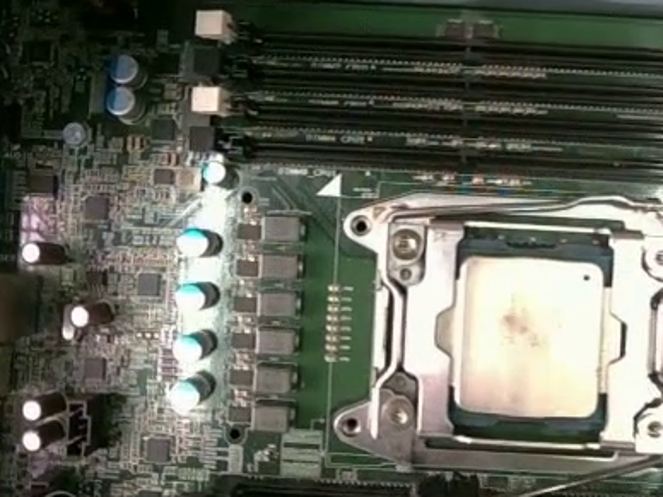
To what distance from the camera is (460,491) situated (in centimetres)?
14.0

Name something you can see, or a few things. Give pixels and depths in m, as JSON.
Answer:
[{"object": "cpu cover", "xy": [417, 279], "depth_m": 0.184}, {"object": "green motherboard", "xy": [291, 330], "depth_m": 0.183}, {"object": "thin locking lever", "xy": [592, 477], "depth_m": 0.182}]

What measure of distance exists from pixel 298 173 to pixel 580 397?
0.321 feet

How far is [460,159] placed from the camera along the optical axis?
184 mm

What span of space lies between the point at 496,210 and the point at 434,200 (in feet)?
0.06

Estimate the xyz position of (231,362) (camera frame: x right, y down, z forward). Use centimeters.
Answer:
(-2.8, 3.2, 19.1)

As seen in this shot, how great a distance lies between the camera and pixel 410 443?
0.19 metres

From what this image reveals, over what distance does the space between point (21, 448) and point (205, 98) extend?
0.367 feet

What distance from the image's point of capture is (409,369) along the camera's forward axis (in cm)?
18.2

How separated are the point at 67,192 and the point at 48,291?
1.12 inches

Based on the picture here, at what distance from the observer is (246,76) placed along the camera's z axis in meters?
0.18

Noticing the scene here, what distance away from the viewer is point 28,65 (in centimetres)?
19.7

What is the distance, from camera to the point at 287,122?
0.620 feet

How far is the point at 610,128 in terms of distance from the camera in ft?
0.60

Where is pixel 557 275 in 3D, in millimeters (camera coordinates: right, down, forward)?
(60, 7, 177)
